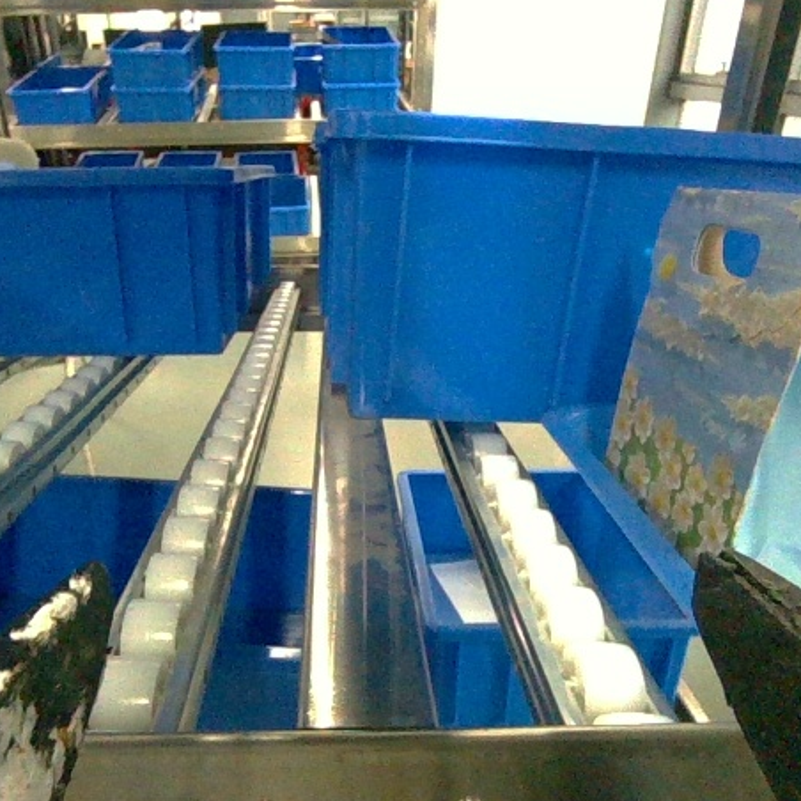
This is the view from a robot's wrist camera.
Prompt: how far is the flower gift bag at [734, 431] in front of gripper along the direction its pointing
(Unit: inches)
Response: 5.8 inches in the pointing direction.

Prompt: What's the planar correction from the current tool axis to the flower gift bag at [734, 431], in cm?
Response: Go 13.5 centimetres to the right and 6.6 centimetres down.

